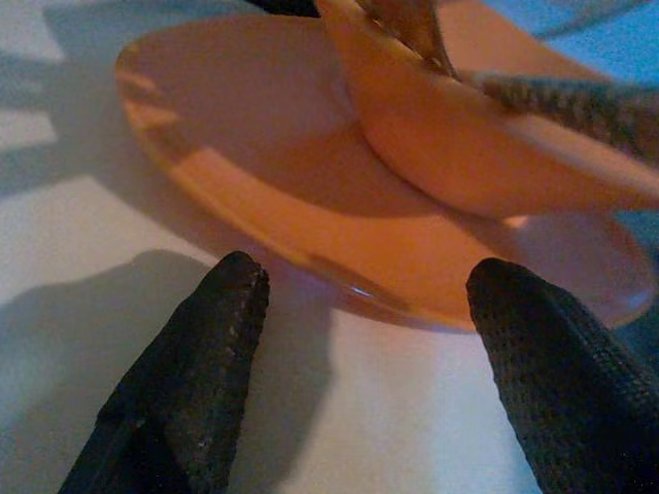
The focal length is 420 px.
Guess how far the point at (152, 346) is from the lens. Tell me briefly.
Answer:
2.6 inches from the camera.
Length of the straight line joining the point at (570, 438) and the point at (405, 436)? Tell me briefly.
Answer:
Somewhere around 2.0 inches.
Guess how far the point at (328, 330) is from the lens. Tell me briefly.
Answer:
About 4.6 inches from the camera.
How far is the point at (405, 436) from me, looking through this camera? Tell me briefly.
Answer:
4.2 inches, roughly.
